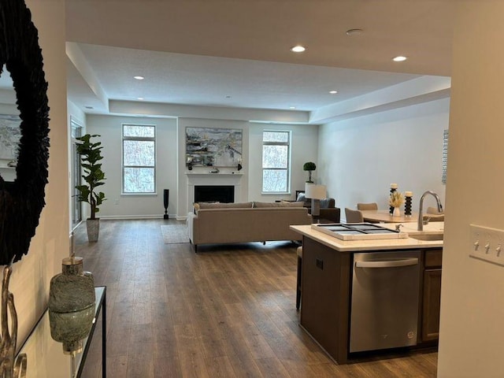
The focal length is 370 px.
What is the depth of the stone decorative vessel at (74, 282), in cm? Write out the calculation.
Edge pixels: (71, 257), (71, 312)
Real size ~ 21.8 cm
Size in the image = 312 - 257 = 55 px
Distance from the camera = focal length * real size / size in the image = 370 * 21.8 / 55 = 146.7 cm
